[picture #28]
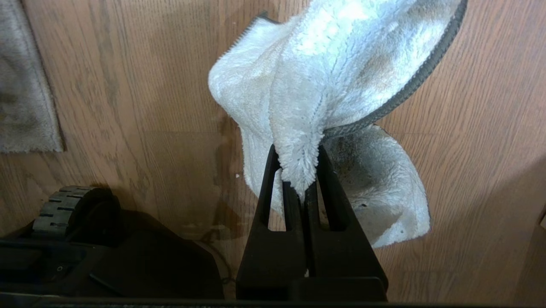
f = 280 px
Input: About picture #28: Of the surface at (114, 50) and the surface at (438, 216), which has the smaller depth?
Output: the surface at (114, 50)
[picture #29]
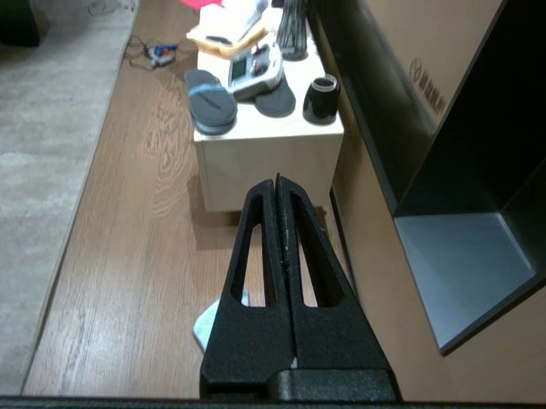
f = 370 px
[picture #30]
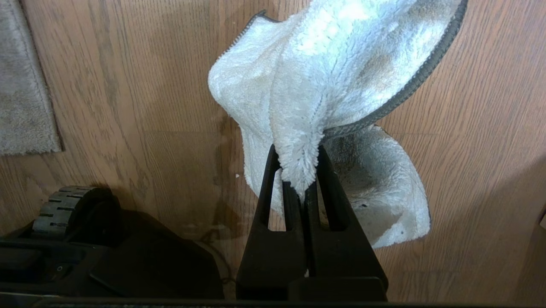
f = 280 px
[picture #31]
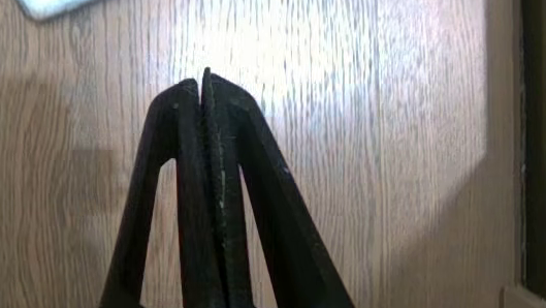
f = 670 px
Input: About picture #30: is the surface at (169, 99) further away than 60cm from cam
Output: no
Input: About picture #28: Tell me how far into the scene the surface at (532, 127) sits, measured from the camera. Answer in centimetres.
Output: approximately 45.0cm
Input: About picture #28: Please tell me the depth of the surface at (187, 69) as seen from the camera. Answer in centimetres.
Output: approximately 42.5cm
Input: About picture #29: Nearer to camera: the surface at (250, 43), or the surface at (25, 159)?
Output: the surface at (250, 43)
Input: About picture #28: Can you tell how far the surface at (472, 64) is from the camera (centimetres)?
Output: approximately 42.2cm
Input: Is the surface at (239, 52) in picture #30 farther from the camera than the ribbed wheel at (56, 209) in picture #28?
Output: no
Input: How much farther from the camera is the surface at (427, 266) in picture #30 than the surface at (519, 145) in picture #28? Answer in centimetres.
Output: 10.3cm
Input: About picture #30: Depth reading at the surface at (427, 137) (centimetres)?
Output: approximately 46.7cm
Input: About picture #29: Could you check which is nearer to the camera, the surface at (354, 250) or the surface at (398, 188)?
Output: the surface at (398, 188)
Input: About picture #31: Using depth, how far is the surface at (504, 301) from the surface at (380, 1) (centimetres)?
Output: approximately 28.8cm
